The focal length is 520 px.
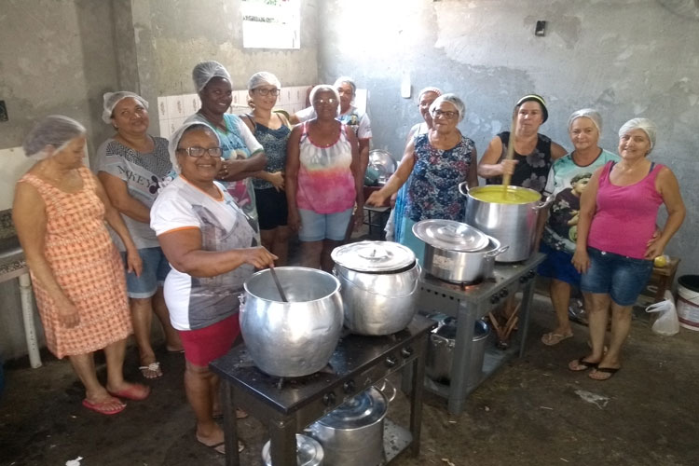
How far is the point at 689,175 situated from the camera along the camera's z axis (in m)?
3.86

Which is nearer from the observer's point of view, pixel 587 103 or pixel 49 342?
pixel 49 342

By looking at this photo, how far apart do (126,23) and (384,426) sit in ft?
9.26

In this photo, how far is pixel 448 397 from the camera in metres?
2.89

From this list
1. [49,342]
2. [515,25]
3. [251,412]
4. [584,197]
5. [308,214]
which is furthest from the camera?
[515,25]

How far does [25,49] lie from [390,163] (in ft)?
10.3

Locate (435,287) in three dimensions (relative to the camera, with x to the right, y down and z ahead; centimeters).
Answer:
(45, 28, 269)

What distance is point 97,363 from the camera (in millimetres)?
3281

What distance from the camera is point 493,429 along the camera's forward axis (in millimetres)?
2779

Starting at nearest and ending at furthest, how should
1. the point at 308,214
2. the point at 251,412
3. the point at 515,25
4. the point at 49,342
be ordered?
1. the point at 251,412
2. the point at 49,342
3. the point at 308,214
4. the point at 515,25

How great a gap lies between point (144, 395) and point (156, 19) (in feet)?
9.41

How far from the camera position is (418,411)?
2438mm

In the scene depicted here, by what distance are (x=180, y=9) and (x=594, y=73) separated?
11.1 ft

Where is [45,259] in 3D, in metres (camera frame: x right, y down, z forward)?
(-1.39, 0.12, 2.37)

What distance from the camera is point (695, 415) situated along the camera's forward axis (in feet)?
9.59

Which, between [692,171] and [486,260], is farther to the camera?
[692,171]

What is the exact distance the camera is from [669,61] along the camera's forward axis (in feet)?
12.4

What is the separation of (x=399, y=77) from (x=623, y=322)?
3.23 metres

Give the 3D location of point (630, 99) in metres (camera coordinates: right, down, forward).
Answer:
(2.16, -1.03, 3.97)

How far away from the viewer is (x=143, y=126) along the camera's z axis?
111 inches

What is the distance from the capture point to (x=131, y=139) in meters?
2.84

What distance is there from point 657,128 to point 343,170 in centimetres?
243

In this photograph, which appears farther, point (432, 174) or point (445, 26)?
point (445, 26)
